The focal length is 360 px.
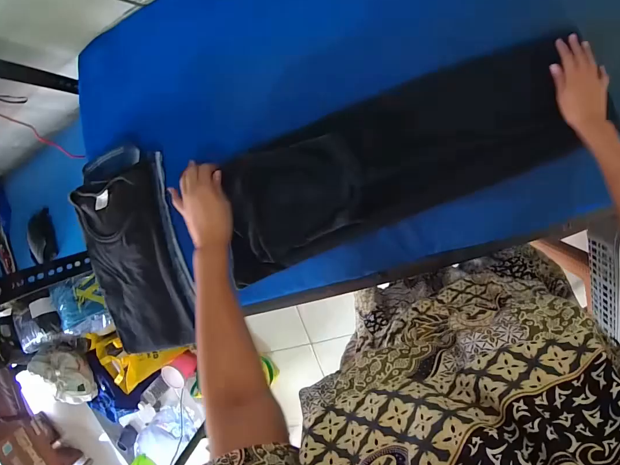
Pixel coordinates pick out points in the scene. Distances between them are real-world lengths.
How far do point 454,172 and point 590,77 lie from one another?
25.8 cm

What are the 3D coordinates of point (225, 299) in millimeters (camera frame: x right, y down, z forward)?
(-106, 82, 426)

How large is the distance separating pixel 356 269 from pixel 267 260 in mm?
135

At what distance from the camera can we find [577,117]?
35.6cm

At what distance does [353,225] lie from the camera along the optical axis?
0.491 m

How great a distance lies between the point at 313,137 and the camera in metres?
0.481

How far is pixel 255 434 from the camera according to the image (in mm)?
310

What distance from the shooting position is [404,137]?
17.15 inches

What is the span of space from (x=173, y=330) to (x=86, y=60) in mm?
586

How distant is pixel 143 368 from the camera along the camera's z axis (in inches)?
54.04

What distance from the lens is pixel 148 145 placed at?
1.914 ft

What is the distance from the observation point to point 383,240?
1.690ft

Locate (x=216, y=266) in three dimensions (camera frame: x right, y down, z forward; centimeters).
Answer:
(-12.0, 4.2, 44.2)

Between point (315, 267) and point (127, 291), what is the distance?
35.0 centimetres

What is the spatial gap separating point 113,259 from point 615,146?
31.11 inches

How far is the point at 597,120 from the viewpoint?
34.1cm

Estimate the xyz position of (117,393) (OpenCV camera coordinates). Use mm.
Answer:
(-968, 754, 1406)
